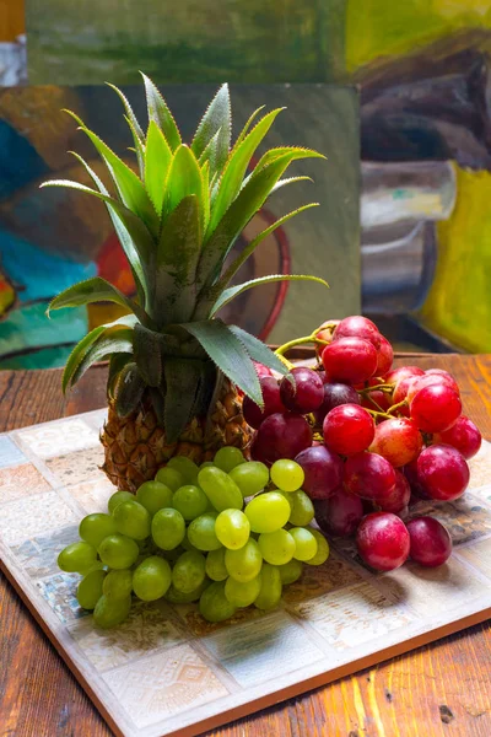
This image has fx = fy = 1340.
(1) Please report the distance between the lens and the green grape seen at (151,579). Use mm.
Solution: Estimated at 719 mm.
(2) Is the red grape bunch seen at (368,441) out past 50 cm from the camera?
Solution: Yes.
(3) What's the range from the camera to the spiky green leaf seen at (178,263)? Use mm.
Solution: That's 760 mm.
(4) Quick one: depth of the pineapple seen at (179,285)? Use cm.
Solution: 77.2 cm or so.
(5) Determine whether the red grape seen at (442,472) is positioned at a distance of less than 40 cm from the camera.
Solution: No.
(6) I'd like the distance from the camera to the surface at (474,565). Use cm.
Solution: Somewhere near 78.0 cm.
